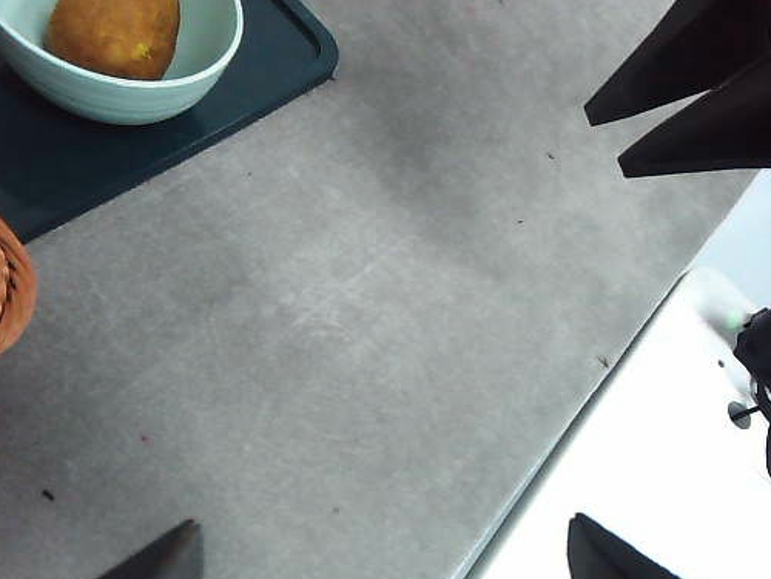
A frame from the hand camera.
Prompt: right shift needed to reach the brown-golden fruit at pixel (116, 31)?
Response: No

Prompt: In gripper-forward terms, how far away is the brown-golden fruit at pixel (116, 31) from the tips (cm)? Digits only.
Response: 26

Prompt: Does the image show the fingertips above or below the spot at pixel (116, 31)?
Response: Below

